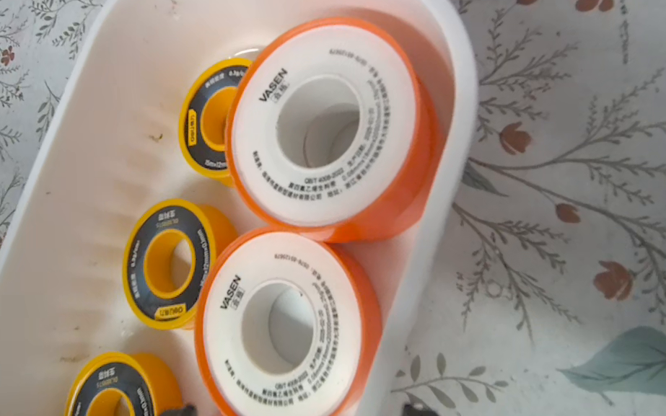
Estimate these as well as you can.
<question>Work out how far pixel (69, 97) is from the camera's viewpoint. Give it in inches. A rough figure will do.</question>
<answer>8 in</answer>
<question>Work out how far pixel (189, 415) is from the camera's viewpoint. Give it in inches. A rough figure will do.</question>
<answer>4 in</answer>
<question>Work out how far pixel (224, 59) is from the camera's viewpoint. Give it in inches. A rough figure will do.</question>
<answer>9 in</answer>
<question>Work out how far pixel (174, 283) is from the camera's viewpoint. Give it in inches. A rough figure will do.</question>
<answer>9 in</answer>
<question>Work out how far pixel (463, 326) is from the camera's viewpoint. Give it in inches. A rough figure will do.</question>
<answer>7 in</answer>
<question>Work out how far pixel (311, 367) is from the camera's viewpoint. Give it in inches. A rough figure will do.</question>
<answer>7 in</answer>
